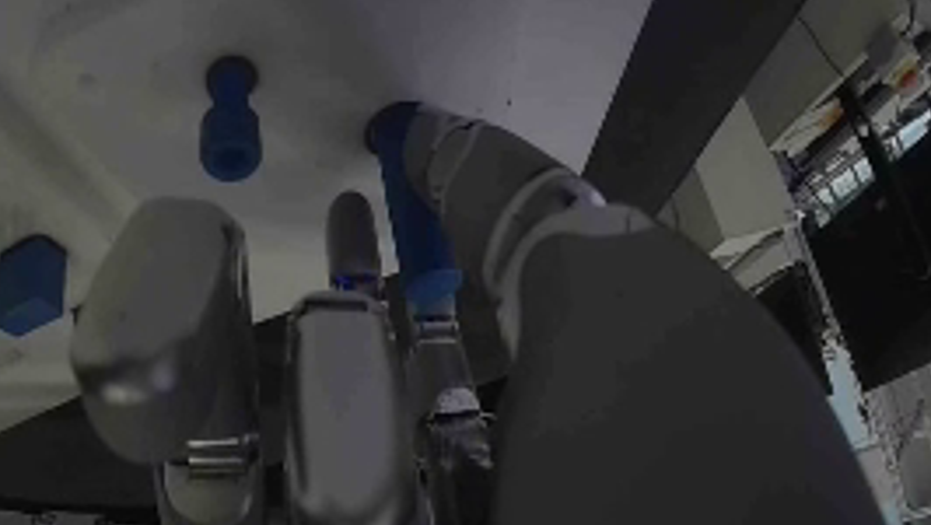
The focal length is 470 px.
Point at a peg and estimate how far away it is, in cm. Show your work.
Location: (232, 117)
Endpoints: (231, 54), (231, 183)
Apparent span = 183 - 54 = 129 px
True span ≈ 2.4 cm
Depth = focal length × true span / apparent span = 470 × 2.4 / 129 = 8.7 cm
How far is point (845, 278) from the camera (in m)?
0.940
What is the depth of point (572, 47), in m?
0.137
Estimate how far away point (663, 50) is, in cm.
15.7
